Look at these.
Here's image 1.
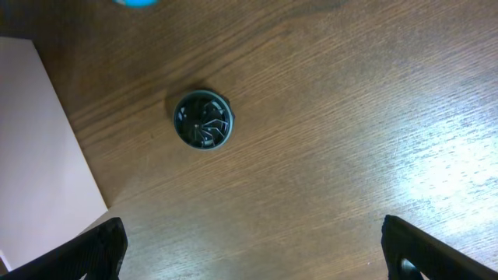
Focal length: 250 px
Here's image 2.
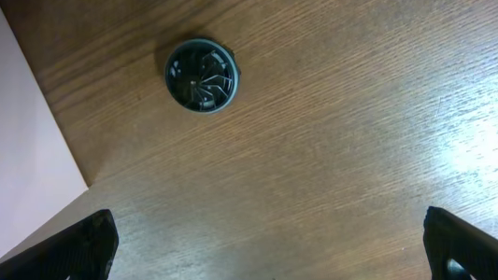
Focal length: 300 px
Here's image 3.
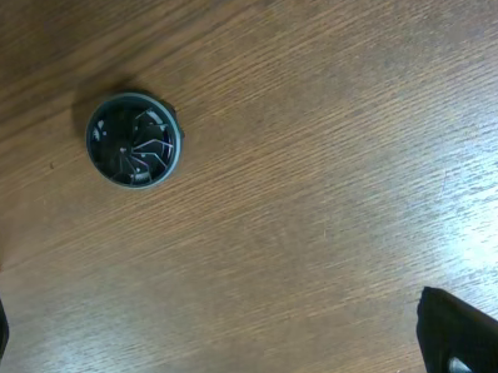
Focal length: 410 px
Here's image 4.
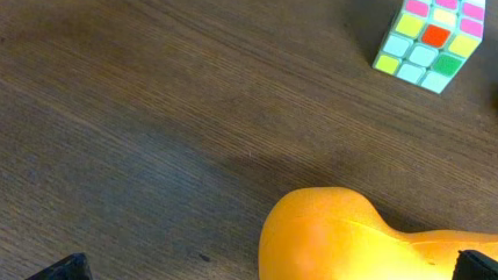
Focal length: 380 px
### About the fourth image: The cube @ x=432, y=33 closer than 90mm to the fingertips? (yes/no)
No.

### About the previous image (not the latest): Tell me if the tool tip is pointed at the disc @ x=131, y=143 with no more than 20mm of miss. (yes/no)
No.

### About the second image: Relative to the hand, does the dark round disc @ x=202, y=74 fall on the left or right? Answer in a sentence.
That's left.

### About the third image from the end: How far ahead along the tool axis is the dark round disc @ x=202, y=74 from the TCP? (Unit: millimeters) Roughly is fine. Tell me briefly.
Approximately 130mm.

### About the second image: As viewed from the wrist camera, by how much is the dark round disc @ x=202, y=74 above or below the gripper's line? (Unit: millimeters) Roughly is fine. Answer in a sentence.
The dark round disc @ x=202, y=74 is 9mm up.

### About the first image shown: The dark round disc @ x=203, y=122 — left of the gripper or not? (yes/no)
Yes.

